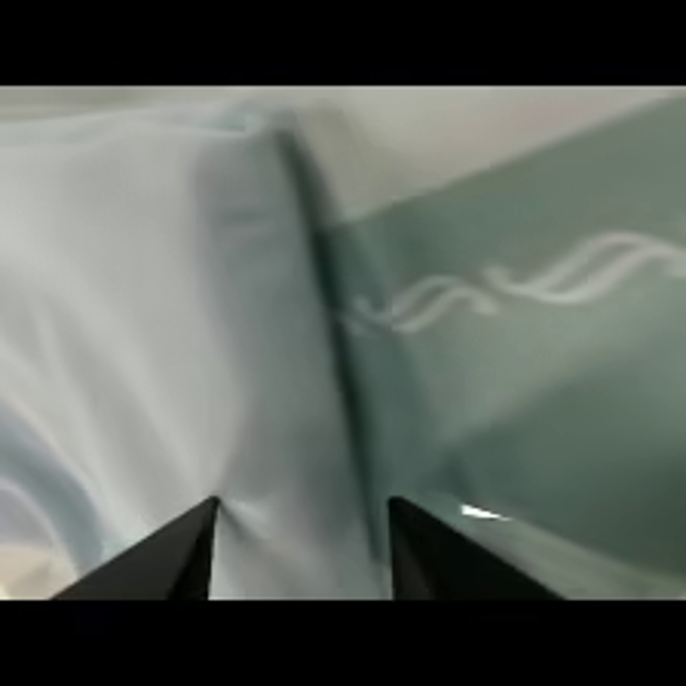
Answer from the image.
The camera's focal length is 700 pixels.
Q1. Find the depth of the spot at pixel column 623, row 568. Answer in cm. Reply in plain English.
A1. The estimated depth of the spot at pixel column 623, row 568 from the camera is 13.2 centimeters.

Q2. depth from camera for the spot at pixel column 604, row 240
Answer in cm. Reply in plain English.
A2. The z-distance from the camera to the spot at pixel column 604, row 240 is 10.2 centimeters.

Q3. Depth of the spot at pixel column 595, row 194 from the viewer? Answer in cm. Reply in plain English.
A3. In this image, the depth of the spot at pixel column 595, row 194 is roughly 9.9 centimeters.

Q4. How far off is the spot at pixel column 531, row 225 from the spot at pixel column 433, row 127? Answer in cm. Reply in plain English.
A4. The distance from the spot at pixel column 433, row 127 to the spot at pixel column 531, row 225 is 2.2 centimeters.

Q5. Distance from the spot at pixel column 623, row 568 to the spot at pixel column 595, row 194? Answer in cm. Reply in plain English.
A5. Going straight from the spot at pixel column 595, row 194 to the spot at pixel column 623, row 568 covers 7.2 centimeters.

Q6. What's the distance to the spot at pixel column 488, row 411 from the camera position? Answer in cm. Reply in plain English.
A6. In this image, the depth of the spot at pixel column 488, row 411 is roughly 13.7 centimeters.

Q7. Depth of the spot at pixel column 531, row 225 from the viewer? Answer in cm. Reply in plain English.
A7. The spot at pixel column 531, row 225 sits 10.9 centimeters from the camera.

